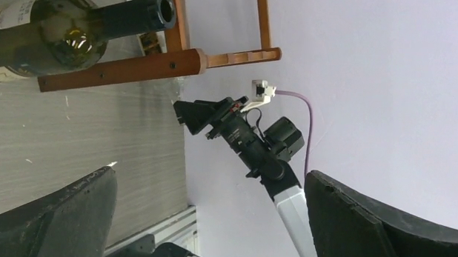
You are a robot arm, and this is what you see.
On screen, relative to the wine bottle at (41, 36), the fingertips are lower.
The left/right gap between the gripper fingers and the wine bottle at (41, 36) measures 0.150 m to the left.
